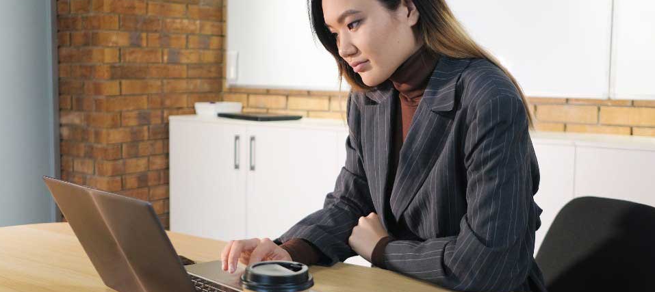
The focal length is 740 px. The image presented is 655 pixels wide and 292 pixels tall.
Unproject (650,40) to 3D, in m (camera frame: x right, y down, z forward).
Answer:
(1.30, -0.43, 2.97)

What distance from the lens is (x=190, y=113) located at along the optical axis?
441cm

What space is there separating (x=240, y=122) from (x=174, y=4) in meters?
0.83

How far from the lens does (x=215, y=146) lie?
13.2 feet

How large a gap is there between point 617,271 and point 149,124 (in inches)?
120

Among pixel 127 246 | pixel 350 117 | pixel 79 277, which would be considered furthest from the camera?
pixel 350 117

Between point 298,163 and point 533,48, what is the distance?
1.27 m

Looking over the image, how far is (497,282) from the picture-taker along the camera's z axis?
1.34 meters

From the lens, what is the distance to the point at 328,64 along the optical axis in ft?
12.8

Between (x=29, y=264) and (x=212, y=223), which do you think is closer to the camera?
(x=29, y=264)

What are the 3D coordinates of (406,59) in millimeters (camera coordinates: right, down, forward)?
(179, -196, 1666)

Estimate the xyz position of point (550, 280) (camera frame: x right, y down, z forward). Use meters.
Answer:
(0.52, 0.31, 1.71)

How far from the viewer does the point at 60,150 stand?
411 centimetres

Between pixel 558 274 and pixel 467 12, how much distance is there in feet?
6.29

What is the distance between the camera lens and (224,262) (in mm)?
1386

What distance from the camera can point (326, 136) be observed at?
3.61 meters

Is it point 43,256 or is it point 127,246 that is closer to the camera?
point 127,246

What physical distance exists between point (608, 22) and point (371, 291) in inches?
85.6

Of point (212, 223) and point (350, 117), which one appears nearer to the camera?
point (350, 117)

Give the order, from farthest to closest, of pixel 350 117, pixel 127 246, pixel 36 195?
pixel 36 195 > pixel 350 117 > pixel 127 246

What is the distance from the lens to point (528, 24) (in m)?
3.23

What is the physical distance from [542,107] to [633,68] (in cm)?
52

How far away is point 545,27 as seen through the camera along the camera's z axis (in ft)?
10.5
